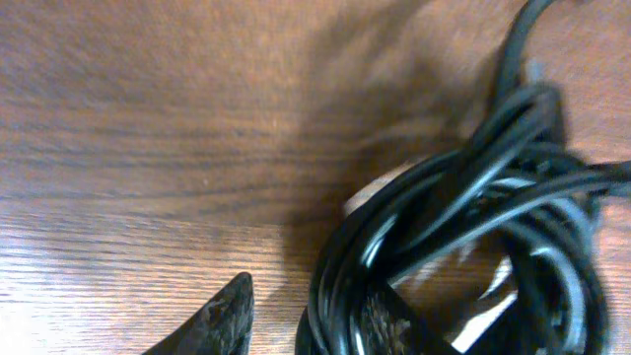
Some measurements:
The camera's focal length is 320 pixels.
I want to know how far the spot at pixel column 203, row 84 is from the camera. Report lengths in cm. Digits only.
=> 10.5
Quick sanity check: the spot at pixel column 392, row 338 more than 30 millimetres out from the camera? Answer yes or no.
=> Yes.
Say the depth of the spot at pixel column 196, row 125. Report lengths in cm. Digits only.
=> 10.6
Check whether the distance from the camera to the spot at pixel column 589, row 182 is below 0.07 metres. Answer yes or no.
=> No.
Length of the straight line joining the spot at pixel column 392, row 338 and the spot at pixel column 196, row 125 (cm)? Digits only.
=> 8.5
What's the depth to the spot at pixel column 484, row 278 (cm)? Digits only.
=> 13.3
